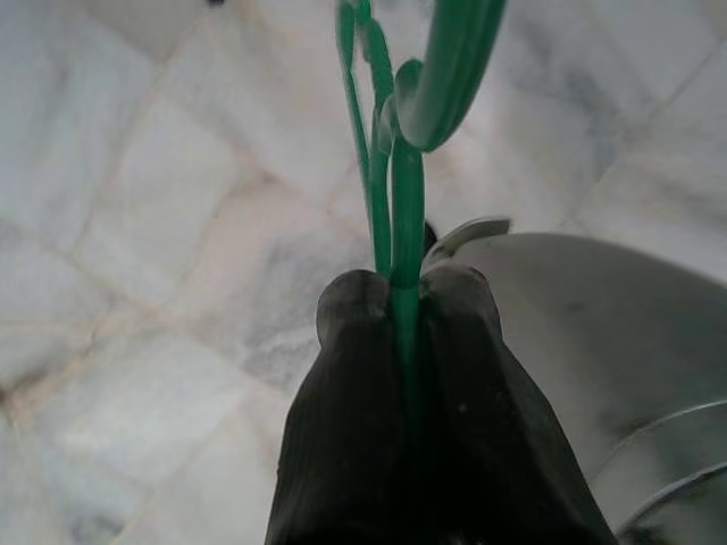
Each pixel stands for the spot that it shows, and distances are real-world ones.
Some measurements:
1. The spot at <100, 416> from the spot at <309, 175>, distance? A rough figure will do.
My estimate is 46 centimetres.
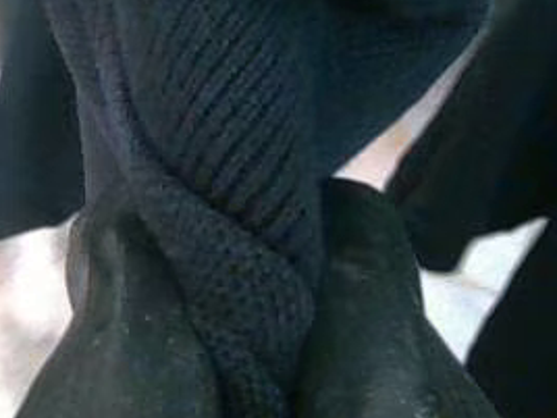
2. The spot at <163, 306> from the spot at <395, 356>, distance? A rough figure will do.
My estimate is 2 centimetres.
